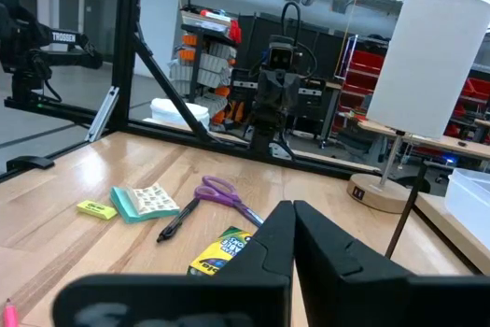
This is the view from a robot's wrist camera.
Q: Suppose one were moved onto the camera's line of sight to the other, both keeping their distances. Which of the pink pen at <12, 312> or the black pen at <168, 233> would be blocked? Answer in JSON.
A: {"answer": "the black pen"}
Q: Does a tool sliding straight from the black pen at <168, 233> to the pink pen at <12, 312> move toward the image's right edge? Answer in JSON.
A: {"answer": "no"}
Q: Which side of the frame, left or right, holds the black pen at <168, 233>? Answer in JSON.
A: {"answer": "left"}
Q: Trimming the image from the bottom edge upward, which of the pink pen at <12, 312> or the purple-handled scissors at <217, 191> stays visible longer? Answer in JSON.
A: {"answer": "the purple-handled scissors"}
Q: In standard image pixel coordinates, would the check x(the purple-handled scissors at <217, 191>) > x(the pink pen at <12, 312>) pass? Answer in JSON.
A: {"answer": "yes"}
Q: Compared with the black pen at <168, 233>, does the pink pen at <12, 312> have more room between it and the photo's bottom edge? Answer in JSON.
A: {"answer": "no"}
